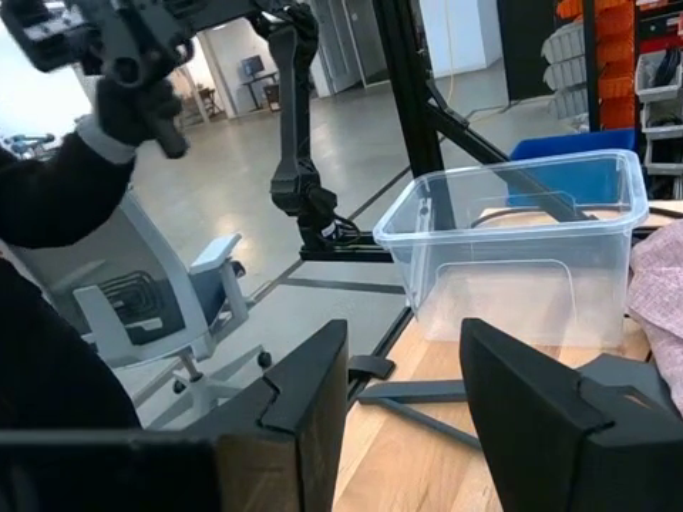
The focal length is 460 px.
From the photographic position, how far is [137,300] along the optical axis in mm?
1378

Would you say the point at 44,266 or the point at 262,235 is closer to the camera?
the point at 44,266

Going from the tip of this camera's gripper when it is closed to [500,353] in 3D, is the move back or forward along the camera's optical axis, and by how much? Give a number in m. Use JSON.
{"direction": "back", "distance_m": 0.027}

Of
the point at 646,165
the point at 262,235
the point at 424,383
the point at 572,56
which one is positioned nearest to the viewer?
the point at 424,383

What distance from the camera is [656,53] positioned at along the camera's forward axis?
5.941 feet

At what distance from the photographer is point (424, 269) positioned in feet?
1.579

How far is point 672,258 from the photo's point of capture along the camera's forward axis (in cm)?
46.8

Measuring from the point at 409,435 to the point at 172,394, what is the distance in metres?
1.746

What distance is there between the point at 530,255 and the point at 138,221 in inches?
44.83

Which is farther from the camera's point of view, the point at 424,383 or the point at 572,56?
the point at 572,56

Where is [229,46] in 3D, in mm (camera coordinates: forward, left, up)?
(5462, 1306, 2462)

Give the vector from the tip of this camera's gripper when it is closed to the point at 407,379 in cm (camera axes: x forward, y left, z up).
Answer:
(38.1, -5.7, -11.2)

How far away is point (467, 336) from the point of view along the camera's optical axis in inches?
3.77

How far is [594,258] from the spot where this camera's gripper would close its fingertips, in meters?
0.360

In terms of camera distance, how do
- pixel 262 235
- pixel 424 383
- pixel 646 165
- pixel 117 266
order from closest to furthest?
pixel 424 383 → pixel 117 266 → pixel 646 165 → pixel 262 235

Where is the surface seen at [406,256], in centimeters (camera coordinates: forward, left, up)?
(47.9, -6.8, -0.1)

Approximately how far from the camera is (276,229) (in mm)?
3493

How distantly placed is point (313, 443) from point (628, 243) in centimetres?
40.3

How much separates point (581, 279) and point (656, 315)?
2.99 inches

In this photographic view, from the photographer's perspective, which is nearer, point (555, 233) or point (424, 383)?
point (555, 233)

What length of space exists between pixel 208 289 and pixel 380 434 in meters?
1.109

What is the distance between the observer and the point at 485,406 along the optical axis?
8.7 cm

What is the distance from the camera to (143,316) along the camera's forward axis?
1382 millimetres

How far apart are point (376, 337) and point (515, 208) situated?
1.458 meters

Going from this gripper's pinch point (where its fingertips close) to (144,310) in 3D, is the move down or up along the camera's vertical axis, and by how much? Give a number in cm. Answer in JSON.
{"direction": "down", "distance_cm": 14.3}

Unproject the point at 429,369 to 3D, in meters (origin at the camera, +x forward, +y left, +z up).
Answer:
(0.494, -0.095, -0.122)

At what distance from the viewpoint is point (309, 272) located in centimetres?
271.8
